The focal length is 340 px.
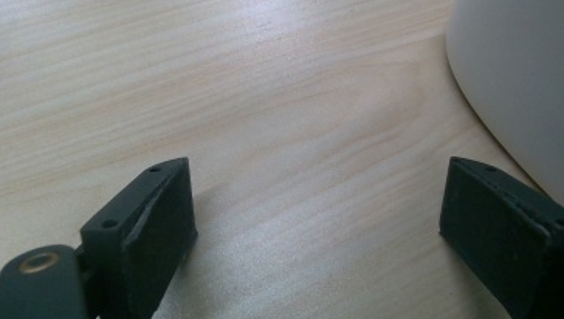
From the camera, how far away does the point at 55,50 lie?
14.6 cm

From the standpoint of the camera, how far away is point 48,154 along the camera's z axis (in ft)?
0.408

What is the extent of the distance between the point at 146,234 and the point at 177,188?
1.8 cm

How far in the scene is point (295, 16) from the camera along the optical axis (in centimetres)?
15.5

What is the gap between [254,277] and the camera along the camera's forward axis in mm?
105

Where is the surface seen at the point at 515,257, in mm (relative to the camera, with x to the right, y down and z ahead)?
(48, 20, 69)

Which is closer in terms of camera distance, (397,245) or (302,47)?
(397,245)

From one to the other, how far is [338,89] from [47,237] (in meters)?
0.117

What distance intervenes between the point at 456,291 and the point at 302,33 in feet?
0.385

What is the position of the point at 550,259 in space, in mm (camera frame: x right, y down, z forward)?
(50, 18, 61)

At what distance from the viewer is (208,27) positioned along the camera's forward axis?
0.500 feet

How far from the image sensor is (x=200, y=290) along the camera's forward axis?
10.4 centimetres

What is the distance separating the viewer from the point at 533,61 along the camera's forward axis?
3.94 inches

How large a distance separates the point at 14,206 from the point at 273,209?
0.292ft

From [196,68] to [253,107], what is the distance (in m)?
0.032

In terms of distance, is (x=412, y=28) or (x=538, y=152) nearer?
(x=538, y=152)

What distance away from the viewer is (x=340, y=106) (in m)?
0.133

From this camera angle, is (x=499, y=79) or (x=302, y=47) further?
(x=302, y=47)

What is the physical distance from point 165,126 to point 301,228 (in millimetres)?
65

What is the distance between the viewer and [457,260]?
0.350 feet

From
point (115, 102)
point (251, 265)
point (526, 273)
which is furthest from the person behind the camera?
point (115, 102)

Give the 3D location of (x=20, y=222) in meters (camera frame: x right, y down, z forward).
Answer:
(-0.088, 0.021, 0.113)

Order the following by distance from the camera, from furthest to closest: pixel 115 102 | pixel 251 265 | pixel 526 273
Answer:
1. pixel 115 102
2. pixel 251 265
3. pixel 526 273
